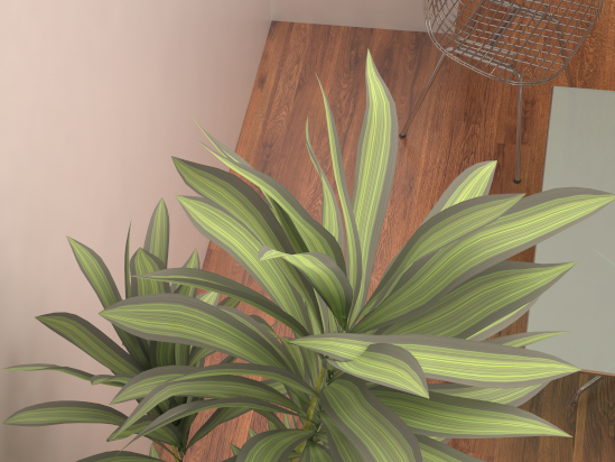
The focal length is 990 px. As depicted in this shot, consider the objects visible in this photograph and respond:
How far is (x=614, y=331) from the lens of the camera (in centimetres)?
259

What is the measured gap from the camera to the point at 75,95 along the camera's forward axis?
6.94 feet

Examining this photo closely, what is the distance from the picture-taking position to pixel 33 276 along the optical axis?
1976 mm

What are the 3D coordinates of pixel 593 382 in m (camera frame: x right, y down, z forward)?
(0.85, 0.46, 3.03)

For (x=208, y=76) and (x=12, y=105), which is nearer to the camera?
(x=12, y=105)

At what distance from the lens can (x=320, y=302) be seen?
56.5 inches

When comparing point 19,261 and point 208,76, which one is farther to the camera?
point 208,76

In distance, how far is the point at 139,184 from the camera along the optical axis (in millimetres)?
2624

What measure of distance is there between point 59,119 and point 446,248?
3.67 ft

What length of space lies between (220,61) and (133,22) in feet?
3.00

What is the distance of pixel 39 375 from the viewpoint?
2.06 meters

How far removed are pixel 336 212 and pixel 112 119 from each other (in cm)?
112

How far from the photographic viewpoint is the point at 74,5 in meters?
2.07

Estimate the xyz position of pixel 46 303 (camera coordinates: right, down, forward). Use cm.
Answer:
(-55, 15, 206)

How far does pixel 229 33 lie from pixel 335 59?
0.66 metres

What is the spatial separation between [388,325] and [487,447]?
6.15 feet

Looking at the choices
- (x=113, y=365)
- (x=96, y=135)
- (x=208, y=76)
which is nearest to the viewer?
(x=113, y=365)

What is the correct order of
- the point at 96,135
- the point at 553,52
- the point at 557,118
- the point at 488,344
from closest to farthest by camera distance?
the point at 488,344, the point at 96,135, the point at 557,118, the point at 553,52

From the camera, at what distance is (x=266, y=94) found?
12.8 feet

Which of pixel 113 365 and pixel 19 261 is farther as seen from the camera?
pixel 19 261

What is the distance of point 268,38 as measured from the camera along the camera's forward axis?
13.4ft

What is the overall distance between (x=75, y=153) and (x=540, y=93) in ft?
7.14

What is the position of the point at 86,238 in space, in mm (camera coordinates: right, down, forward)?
(-508, 14, 2268)
